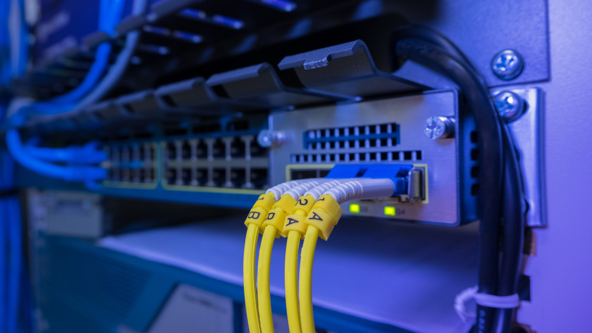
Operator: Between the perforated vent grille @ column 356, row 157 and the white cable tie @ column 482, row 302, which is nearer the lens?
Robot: white cable tie
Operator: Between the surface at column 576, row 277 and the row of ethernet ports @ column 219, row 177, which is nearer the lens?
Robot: surface at column 576, row 277
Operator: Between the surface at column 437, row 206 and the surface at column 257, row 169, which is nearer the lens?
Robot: surface at column 437, row 206
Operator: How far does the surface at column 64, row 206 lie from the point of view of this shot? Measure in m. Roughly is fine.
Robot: 0.35
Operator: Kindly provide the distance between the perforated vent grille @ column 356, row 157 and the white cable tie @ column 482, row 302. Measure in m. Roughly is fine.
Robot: 0.07
